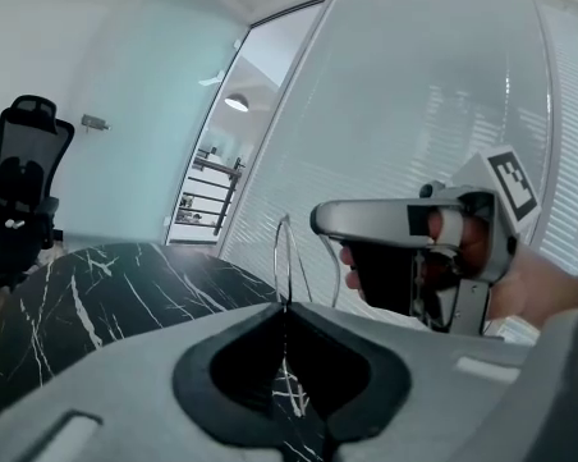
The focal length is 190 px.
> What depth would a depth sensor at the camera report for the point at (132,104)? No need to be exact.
98 cm, roughly.
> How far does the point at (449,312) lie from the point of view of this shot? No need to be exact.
That's 12 cm.
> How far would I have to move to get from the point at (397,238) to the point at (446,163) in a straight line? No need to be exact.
Somewhere around 58 cm.
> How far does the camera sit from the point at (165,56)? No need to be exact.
It's roughly 94 cm from the lens.
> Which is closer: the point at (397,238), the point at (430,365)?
The point at (430,365) is closer.
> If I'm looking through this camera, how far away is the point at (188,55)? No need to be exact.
105 cm from the camera.
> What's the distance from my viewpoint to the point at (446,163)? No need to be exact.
It's about 47 cm away.
